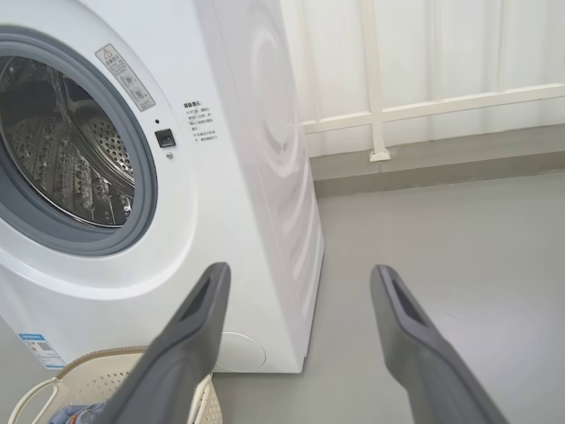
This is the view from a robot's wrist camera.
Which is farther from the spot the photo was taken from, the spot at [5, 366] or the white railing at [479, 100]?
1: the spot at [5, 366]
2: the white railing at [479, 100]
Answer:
2
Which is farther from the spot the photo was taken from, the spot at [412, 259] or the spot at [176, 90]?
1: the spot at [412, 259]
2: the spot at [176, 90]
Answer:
1
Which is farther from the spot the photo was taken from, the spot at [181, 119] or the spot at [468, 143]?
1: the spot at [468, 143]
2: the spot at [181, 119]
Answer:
1
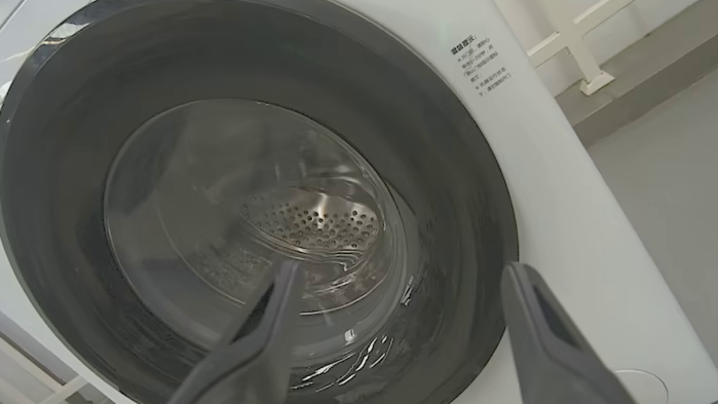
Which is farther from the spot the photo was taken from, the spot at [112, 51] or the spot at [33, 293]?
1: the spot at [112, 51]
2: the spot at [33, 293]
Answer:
2
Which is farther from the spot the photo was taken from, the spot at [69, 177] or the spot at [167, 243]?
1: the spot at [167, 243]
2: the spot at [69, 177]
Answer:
1
